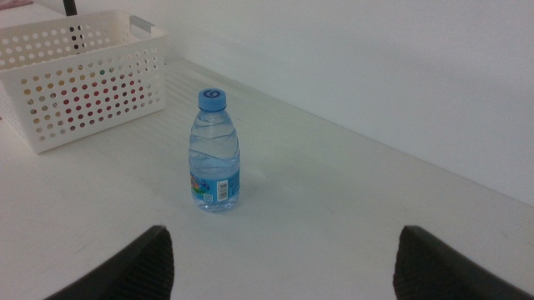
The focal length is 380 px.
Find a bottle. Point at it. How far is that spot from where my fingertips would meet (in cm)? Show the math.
Where the fingertips would meet: at (287, 250), depth ≈ 11.9 cm
Bottle: at (214, 142), depth ≈ 44.0 cm
Forward = object depth - fingertip depth = 44.0 - 11.9 = 32.1 cm
Right of the fingertips ≈ -6.8 cm
Down from the fingertips ≈ -4.0 cm
Distance = √(forward² + right² + down²) = √(32.1² + (-6.8)² + (-4.0)²) = 33.1 cm
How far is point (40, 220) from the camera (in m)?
0.48
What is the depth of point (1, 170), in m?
0.55
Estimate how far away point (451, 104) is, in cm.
57.6
